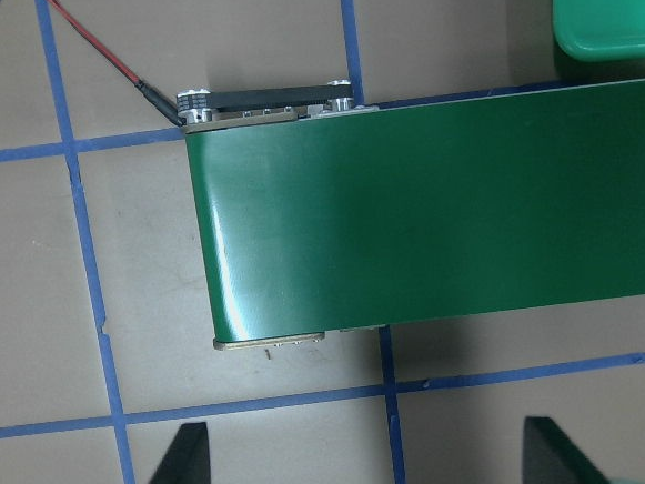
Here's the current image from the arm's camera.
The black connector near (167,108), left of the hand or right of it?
Pretty sure it's left.
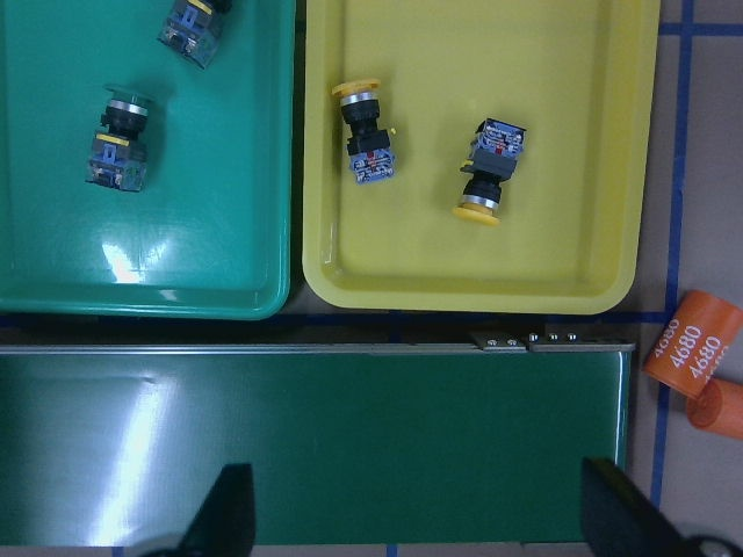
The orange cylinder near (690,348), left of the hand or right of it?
Pretty sure it's right.
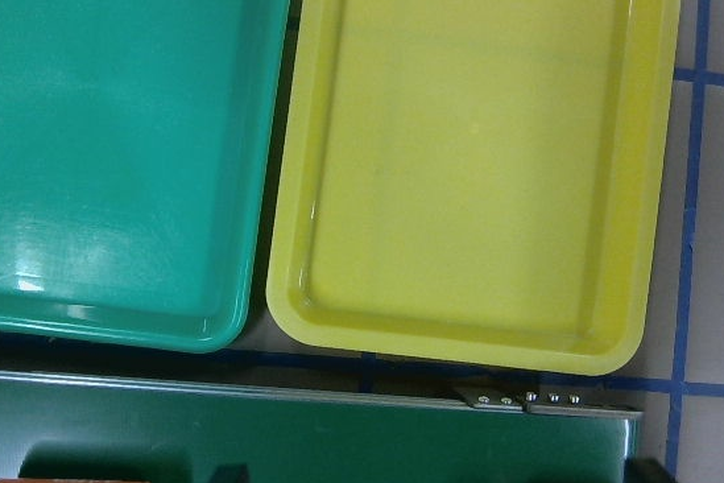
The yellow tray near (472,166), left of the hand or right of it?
Pretty sure it's right.
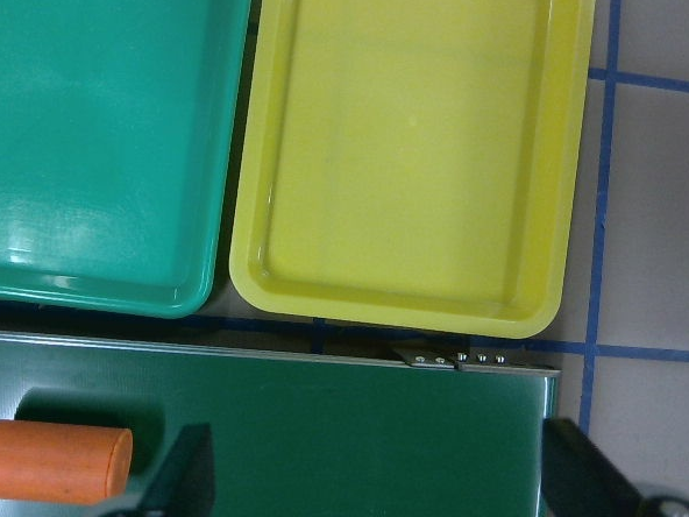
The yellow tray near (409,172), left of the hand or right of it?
Pretty sure it's right.
